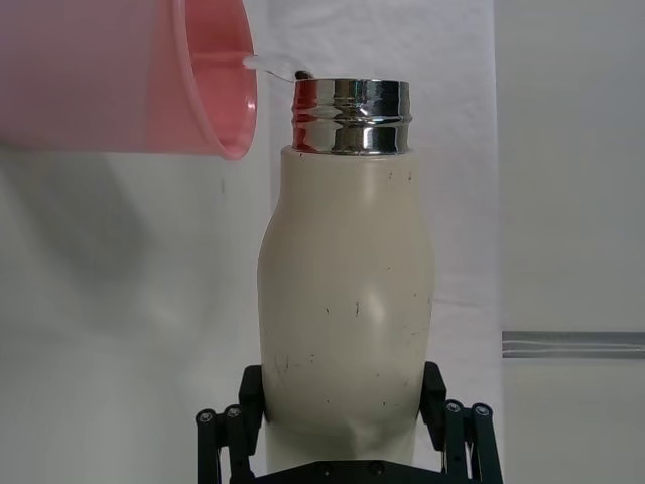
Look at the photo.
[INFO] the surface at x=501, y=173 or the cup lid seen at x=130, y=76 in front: cup lid seen at x=130, y=76
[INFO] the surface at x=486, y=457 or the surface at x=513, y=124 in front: surface at x=486, y=457
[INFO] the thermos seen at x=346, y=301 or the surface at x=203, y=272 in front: thermos seen at x=346, y=301
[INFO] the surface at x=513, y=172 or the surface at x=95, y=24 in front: surface at x=95, y=24
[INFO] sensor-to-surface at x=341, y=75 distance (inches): 22.4
